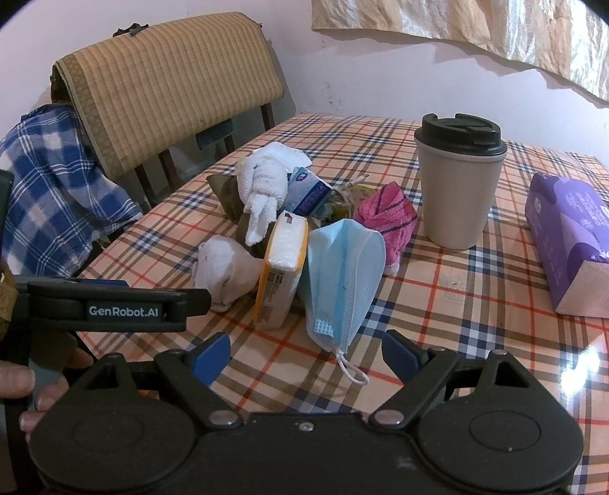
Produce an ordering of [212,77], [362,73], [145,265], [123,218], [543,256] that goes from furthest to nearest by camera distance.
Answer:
[362,73] > [212,77] > [123,218] > [145,265] > [543,256]

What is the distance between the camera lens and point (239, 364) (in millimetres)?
202

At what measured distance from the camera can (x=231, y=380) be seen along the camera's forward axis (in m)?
0.193

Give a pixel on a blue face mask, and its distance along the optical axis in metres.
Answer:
[343,274], 0.184 metres

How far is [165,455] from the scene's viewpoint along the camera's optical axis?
0.134ft

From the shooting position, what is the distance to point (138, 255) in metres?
0.319

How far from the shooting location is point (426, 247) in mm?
268

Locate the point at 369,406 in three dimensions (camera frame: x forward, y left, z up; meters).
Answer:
(0.166, -0.041, -0.090)

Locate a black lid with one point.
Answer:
[458,138]

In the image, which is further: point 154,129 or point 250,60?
point 250,60

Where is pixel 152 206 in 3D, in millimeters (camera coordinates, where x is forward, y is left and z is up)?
(1171, 714, 285)

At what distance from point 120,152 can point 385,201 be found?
0.765 m

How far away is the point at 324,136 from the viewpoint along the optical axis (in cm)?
53.2

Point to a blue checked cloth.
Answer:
(57, 183)

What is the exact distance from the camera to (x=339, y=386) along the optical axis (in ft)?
0.592

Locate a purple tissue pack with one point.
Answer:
(571, 240)

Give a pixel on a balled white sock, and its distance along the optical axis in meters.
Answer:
(225,269), 0.220 meters

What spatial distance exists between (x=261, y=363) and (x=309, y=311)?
54 mm

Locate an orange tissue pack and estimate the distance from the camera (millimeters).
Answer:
(284,270), 174 millimeters

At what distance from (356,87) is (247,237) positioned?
1050mm

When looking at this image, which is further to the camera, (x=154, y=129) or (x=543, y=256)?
(x=154, y=129)

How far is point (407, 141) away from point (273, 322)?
44.4 centimetres

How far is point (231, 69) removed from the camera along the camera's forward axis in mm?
786
